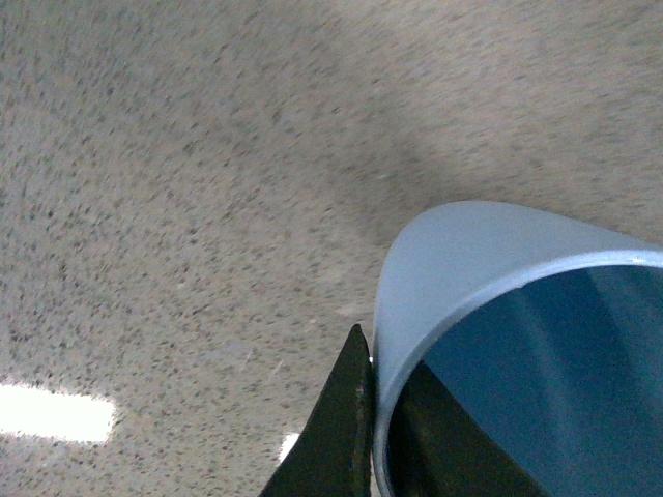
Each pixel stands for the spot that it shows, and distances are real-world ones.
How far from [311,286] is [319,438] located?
146 mm

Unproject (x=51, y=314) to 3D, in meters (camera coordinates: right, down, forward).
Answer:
(-0.133, 0.028, 0.195)

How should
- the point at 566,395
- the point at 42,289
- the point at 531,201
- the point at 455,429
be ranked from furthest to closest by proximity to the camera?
the point at 531,201 > the point at 42,289 > the point at 566,395 > the point at 455,429

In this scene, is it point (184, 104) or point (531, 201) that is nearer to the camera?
point (184, 104)

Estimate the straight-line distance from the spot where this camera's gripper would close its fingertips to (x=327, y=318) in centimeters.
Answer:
11.0

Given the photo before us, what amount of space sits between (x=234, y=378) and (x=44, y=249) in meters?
0.11

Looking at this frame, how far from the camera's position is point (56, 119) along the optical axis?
19.4 cm

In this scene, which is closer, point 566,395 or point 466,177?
point 566,395

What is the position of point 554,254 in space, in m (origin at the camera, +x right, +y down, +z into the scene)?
(0.036, 0.000, 0.067)

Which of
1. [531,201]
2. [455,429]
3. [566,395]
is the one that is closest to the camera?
[455,429]

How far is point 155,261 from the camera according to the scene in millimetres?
200

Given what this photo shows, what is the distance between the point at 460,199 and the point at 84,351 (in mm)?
203

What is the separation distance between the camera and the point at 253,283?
0.21 metres

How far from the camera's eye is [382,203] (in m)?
0.21

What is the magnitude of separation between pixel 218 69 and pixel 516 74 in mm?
158

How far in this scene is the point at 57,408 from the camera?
0.20 m

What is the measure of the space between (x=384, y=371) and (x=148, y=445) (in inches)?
6.93

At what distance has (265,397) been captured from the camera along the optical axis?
0.682 ft

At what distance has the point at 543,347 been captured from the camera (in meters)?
0.14

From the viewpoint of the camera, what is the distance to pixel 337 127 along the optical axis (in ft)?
0.69

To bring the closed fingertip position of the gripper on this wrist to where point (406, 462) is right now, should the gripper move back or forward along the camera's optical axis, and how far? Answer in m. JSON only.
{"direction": "back", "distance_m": 0.031}

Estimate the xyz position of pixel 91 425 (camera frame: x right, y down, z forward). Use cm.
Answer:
(-11.6, 8.3, 19.8)

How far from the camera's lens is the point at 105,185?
19.7cm

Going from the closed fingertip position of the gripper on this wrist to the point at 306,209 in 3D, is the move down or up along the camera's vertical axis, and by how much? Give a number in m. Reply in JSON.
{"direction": "up", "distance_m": 0.044}

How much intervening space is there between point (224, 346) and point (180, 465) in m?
0.06

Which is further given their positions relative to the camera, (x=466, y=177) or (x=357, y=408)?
(x=466, y=177)

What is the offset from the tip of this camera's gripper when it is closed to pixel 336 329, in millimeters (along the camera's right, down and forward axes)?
(-6, 17, 110)
